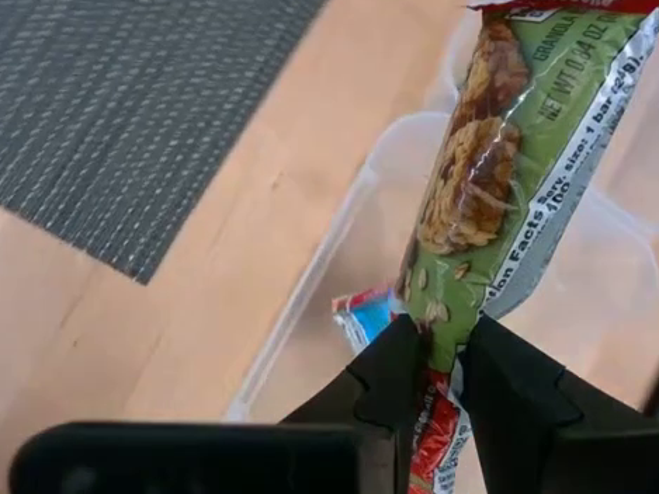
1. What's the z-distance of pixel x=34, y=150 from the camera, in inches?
About 9.8 in
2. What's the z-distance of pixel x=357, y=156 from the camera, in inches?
About 10.2 in
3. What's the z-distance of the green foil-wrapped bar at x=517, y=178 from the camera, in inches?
About 3.2 in
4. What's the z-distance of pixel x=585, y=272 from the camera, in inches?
About 10.6 in
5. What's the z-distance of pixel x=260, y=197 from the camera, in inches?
About 10.1 in
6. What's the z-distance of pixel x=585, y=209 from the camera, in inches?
About 10.6 in
